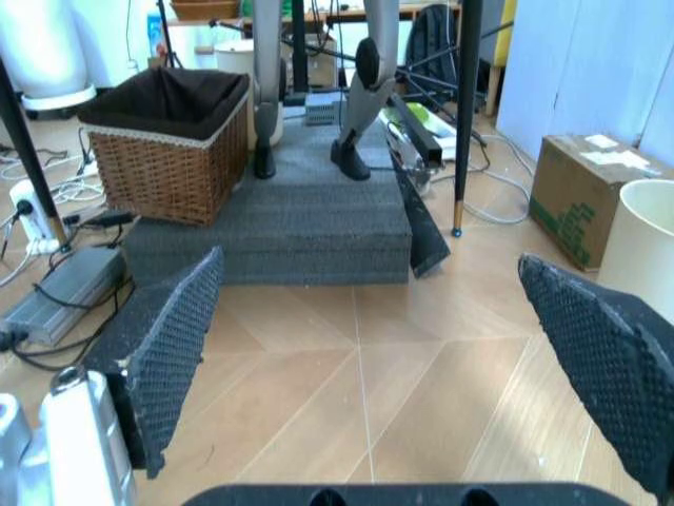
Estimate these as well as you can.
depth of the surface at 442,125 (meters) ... 1.62
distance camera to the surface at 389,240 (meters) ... 0.88
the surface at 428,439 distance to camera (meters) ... 0.61
